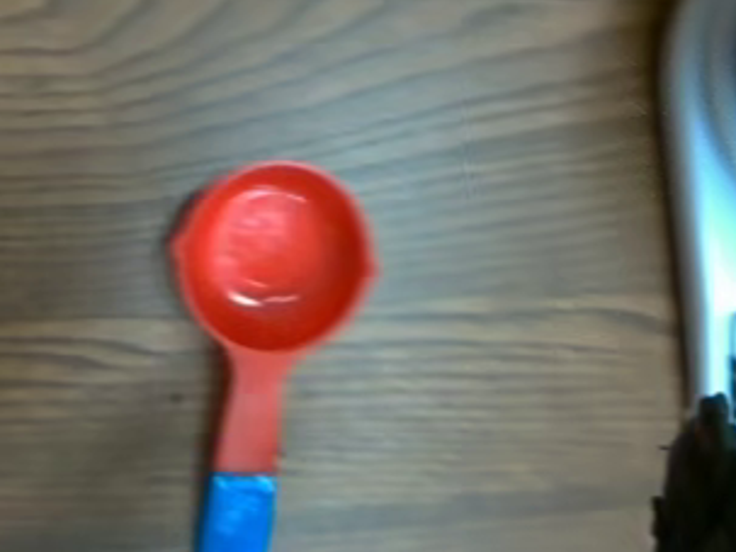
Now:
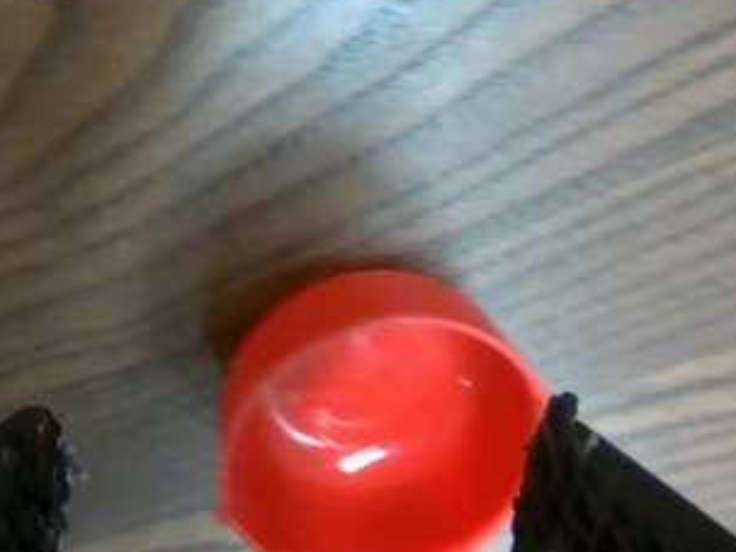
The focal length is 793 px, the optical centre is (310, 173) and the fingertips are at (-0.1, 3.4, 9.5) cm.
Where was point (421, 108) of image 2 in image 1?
[319, 98]
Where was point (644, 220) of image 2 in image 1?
[436, 195]
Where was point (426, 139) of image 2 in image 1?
[320, 115]
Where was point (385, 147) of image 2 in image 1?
[296, 113]
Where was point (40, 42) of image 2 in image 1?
[128, 11]
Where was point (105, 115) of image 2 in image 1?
[150, 56]
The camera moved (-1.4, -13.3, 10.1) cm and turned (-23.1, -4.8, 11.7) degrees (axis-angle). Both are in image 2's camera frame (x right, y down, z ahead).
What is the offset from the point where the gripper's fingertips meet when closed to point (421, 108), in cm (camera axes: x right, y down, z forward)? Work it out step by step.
Match in image 1: (319, 98)
Lens distortion: small
Corrected for the turn = (319, 98) rotated by (23.1, 4.8, -11.7) degrees = (338, -264)
Disparity in y = -264 - 108 = -372 px
Pixels from centre = -264 - 173 = -437 px
Depth = (focal length * move down - pixels from centre * move ahead) / disparity = (793 * (-13.3) - (-437) * 10.1) / (-372) = (-10546.9 - (-4413.7)) / (-372) = -6133.2 / (-372) = 16.5 cm
Right of the camera = (x - centre x) * depth / focal length = (421 - 310) * 16.5 / 793 = 2.3 cm
Down from the camera = (y - centre y) * depth / focal length = (108 - 173) * 16.5 / 793 = -1.4 cm
Offset = (right, down, depth) - fingertips = (2.3, -1.4, 16.5) - (-0.1, 3.4, 9.5) = (2.4, -4.8, 7.0) cm
Would the fingertips close on that exact spot? no
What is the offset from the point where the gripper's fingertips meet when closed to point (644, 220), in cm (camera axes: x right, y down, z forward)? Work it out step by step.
Match in image 1: (436, 195)
Lens distortion: small
Corrected for the turn = (436, 195) rotated by (23.1, 4.8, -11.7) degrees = (486, -177)
Disparity in y = -177 - 220 = -397 px
Pixels from centre = -177 - 173 = -350 px
Depth = (focal length * move down - pixels from centre * move ahead) / disparity = (793 * (-13.3) - (-350) * 10.1) / (-397) = (-10546.9 - (-3535)) / (-397) = -7011.9 / (-397) = 17.7 cm
Right of the camera = (x - centre x) * depth / focal length = (644 - 310) * 17.7 / 793 = 7.5 cm
Down from the camera = (y - centre y) * depth / focal length = (220 - 173) * 17.7 / 793 = 1.0 cm
Offset = (right, down, depth) - fingertips = (7.5, 1.0, 17.7) - (-0.1, 3.4, 9.5) = (7.6, -2.4, 8.2) cm
Would the fingertips close on that exact spot? no
